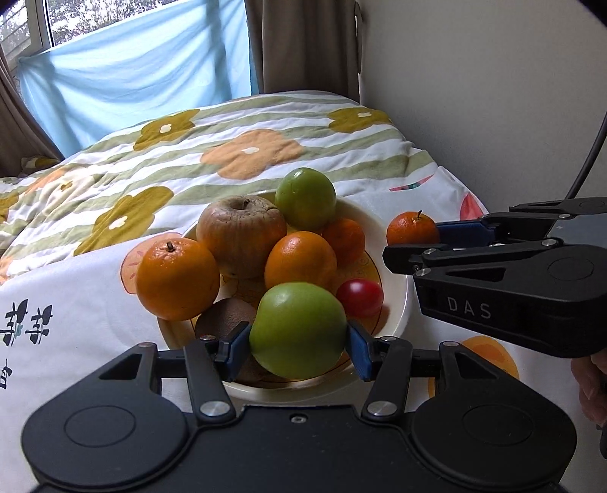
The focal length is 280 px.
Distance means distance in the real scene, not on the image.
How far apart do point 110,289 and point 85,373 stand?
94 mm

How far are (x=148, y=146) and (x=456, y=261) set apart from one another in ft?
3.501

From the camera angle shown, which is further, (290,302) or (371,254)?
(371,254)

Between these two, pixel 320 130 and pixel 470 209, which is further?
pixel 320 130

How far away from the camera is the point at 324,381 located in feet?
0.494

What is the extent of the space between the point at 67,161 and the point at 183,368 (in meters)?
1.371

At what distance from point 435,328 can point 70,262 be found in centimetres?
41.5

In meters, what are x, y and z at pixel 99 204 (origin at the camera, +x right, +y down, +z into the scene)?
(-0.597, -0.177, 0.685)

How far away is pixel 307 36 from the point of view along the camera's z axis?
100.3 centimetres

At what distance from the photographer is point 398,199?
1.021 ft

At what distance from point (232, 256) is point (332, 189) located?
10.2 cm

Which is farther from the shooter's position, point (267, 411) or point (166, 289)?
point (166, 289)

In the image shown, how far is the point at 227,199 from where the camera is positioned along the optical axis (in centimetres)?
22.2

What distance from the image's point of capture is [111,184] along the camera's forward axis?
2.462 ft

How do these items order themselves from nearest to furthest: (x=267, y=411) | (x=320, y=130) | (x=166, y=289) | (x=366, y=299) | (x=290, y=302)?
(x=267, y=411) < (x=290, y=302) < (x=166, y=289) < (x=366, y=299) < (x=320, y=130)

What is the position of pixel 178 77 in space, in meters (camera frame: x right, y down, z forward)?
(-0.612, -0.948, 1.115)

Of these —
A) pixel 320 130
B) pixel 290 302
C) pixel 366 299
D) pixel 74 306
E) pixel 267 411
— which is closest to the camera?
pixel 267 411

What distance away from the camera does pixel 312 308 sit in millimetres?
125

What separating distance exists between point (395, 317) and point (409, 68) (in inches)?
41.03

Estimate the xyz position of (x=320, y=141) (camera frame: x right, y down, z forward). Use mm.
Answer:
(64, -361, 778)

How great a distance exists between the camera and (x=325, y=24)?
3.174 feet

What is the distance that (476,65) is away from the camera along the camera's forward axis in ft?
1.732

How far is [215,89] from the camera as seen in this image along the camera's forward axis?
123.6 centimetres
